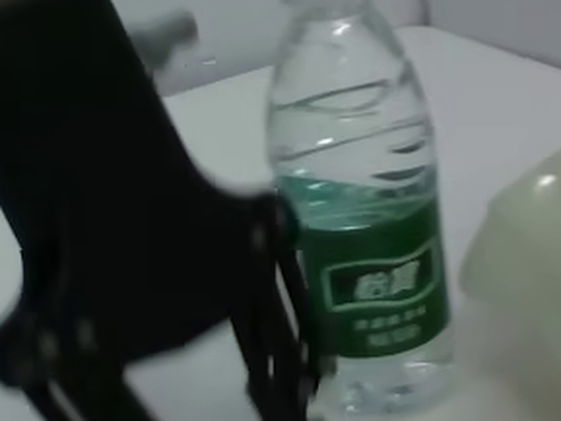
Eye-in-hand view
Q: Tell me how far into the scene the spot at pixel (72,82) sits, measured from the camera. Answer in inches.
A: 10.9 inches or so.
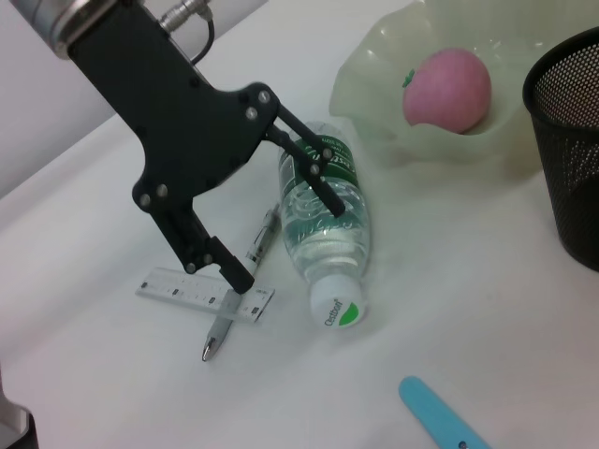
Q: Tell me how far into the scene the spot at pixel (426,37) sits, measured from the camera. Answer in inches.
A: 19.7 inches or so.
